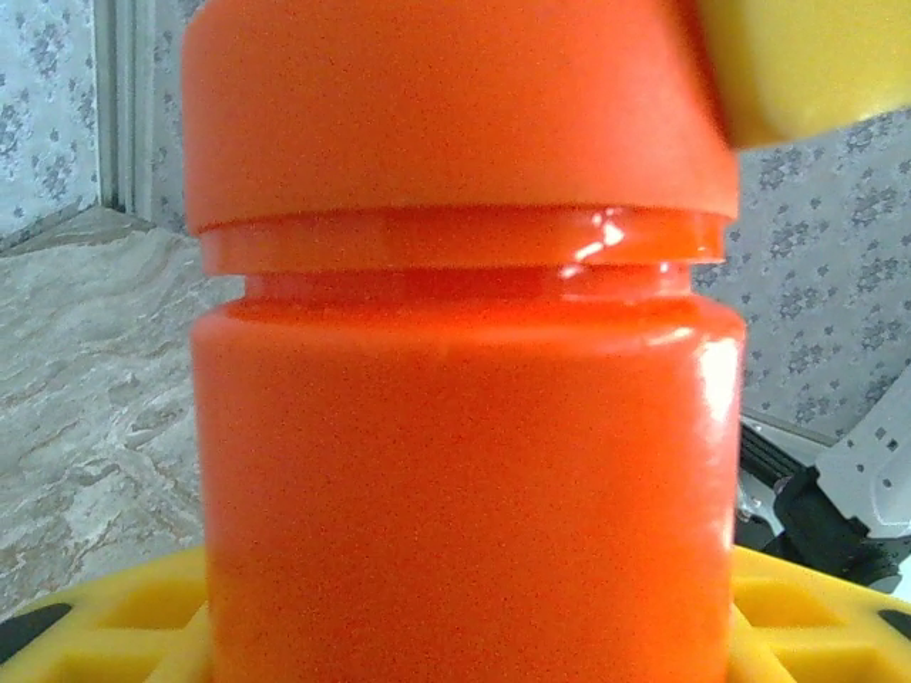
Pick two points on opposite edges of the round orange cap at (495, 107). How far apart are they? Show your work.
Real size ≈ 4.6 cm
Edge pixels: (185, 116), (715, 102)
Size in the image = √((715 - 185)² + (116 - 102)²) = 530 px
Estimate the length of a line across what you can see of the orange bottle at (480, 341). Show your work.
Real size ≈ 5.2 cm
Edge pixels: (192, 341), (742, 341)
Size in the image = 742 - 192 = 550 px
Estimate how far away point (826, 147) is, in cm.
57.3
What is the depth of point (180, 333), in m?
0.520
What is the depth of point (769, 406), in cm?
75.6
